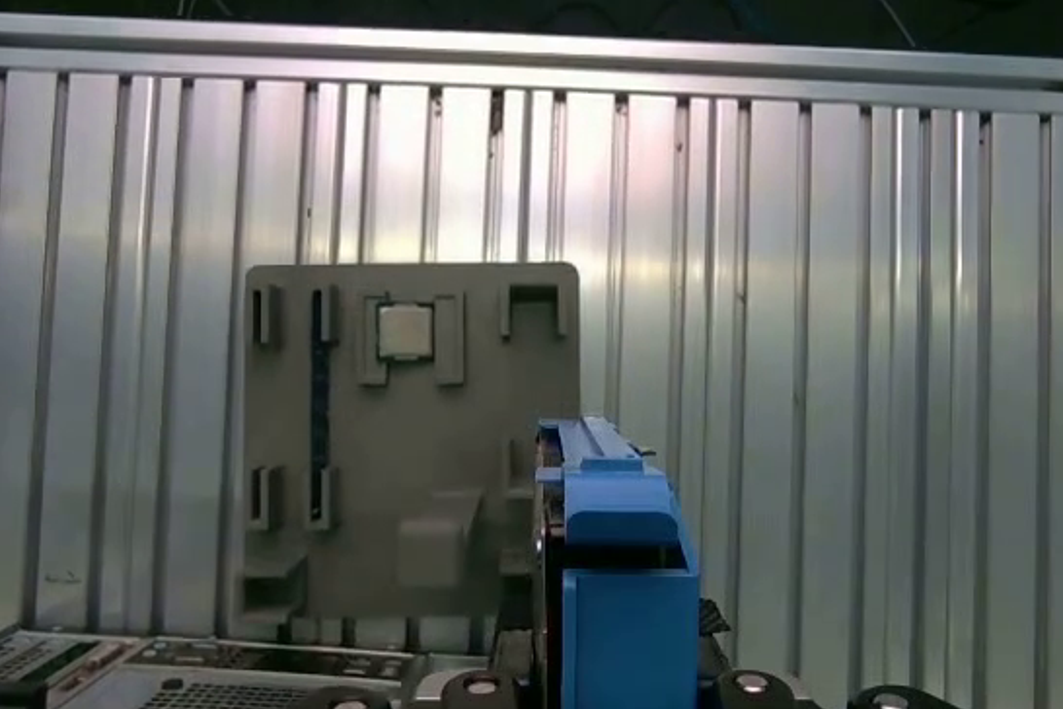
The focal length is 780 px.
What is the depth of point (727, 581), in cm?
48.4
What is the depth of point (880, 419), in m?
0.49
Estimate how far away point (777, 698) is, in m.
0.11
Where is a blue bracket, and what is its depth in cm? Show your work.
Position in the image: (627, 604)
Opposite edges: (563, 589), (697, 577)
Apparent size = √((697 − 563)² + (589 − 577)²) = 135 px
Real size ≈ 2.0 cm
Depth = focal length × real size ÷ apparent size = 780 × 2.0 ÷ 135 = 11.6 cm
